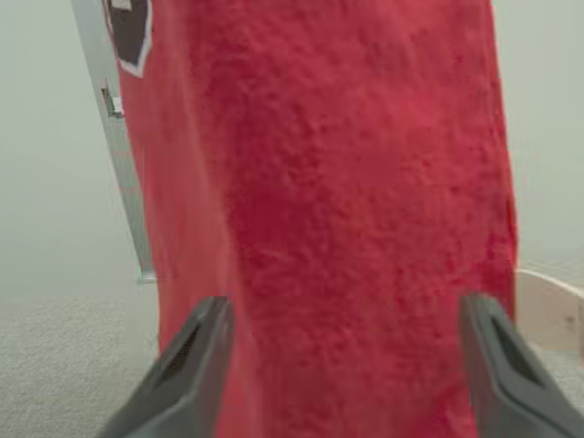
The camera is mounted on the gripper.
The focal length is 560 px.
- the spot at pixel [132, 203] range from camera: 76.0 centimetres
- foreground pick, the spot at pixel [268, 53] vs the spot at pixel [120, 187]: The spot at pixel [268, 53]
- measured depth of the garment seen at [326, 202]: 15.1 centimetres
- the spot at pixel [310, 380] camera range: 15.6 centimetres
